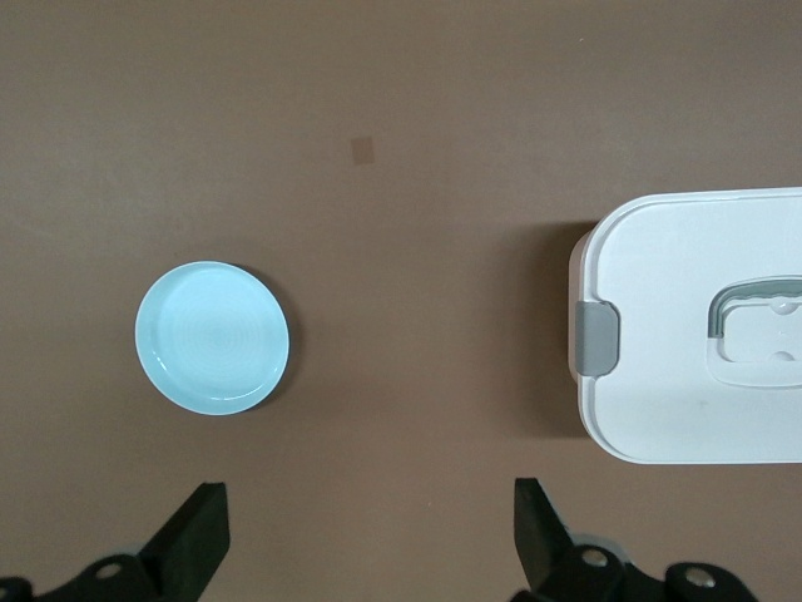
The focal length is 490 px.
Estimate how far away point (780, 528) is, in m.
0.584
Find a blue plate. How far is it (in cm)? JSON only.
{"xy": [213, 335], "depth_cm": 58.6}
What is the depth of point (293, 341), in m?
0.585
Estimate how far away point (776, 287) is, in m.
0.395
